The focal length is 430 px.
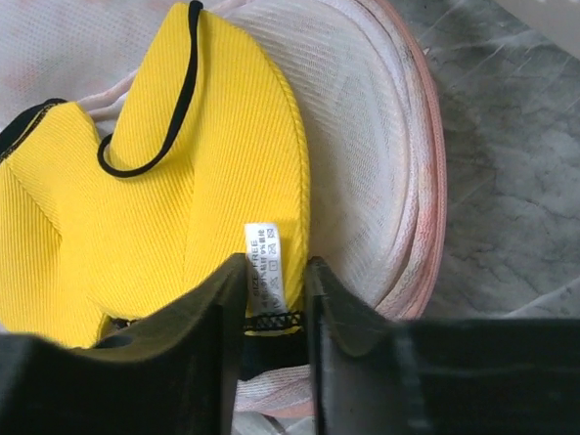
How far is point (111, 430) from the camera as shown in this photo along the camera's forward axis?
0.161ft

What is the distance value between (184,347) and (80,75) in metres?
0.249

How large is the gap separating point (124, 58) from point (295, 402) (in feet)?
0.705

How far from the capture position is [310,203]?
0.514 ft

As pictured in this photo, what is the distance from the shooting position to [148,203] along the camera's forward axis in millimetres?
189

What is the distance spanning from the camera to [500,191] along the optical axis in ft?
0.480

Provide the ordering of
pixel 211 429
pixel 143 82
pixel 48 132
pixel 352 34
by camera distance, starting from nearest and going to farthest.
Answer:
pixel 211 429, pixel 352 34, pixel 143 82, pixel 48 132

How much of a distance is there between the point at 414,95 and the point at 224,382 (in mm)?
97

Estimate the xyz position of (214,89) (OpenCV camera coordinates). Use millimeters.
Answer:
(-31, -52, 172)

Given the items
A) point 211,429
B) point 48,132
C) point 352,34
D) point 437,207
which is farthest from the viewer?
point 48,132

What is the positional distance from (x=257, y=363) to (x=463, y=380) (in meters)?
0.115

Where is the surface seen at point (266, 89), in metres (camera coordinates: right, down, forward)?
(-0.009, -0.048, 0.157)

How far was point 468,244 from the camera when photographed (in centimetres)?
15.0

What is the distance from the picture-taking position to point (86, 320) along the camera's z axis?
20.8 cm

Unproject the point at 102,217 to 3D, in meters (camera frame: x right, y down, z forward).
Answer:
(-0.089, 0.000, 0.201)

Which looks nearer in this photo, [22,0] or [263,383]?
[263,383]

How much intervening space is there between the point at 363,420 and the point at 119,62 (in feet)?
0.842

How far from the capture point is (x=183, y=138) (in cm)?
18.3

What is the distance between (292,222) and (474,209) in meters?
0.066

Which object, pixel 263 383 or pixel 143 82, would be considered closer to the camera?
pixel 263 383

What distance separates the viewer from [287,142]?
0.487ft

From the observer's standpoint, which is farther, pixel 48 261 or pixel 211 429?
pixel 48 261

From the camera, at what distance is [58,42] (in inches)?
10.25
